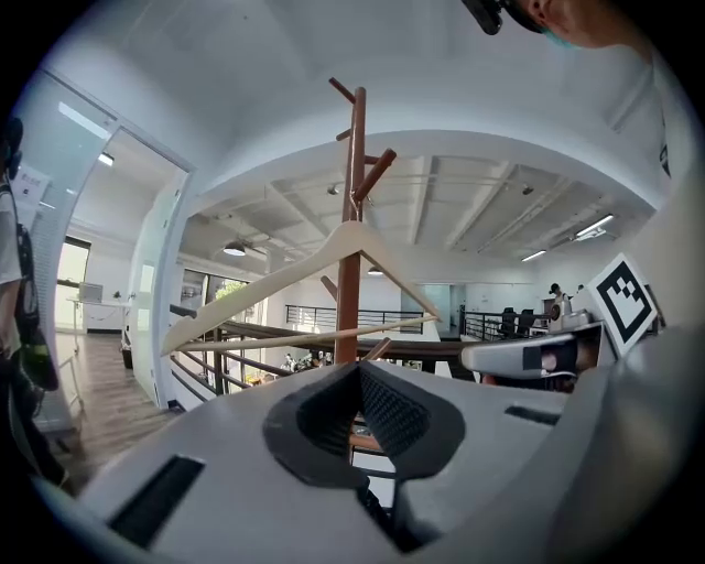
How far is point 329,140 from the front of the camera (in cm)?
90.0

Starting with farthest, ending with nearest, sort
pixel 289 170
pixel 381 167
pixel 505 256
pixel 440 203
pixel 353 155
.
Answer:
1. pixel 505 256
2. pixel 440 203
3. pixel 289 170
4. pixel 353 155
5. pixel 381 167

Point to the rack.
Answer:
[348, 297]

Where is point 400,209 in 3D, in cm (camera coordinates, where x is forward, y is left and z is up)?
(397.3, -118.1, 180.8)

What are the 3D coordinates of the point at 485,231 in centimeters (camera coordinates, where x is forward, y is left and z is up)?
(412.4, -393.2, 146.1)

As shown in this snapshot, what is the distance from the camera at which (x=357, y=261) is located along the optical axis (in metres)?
0.241

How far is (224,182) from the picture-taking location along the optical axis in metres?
1.156

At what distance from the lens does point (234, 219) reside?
3493 mm

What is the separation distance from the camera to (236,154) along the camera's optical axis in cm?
121.5

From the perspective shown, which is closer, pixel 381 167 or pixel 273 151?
pixel 381 167

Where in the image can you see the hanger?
(275,280)

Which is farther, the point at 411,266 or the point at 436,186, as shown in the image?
the point at 411,266

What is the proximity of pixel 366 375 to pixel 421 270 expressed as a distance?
5.923 m

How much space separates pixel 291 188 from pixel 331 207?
42.79 inches

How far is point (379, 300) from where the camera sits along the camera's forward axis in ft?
19.747

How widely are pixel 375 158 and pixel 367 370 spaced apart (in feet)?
1.250

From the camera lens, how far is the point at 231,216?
133.28 inches

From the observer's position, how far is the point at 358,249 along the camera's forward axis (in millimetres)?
228

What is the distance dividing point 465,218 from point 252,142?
480.3 cm
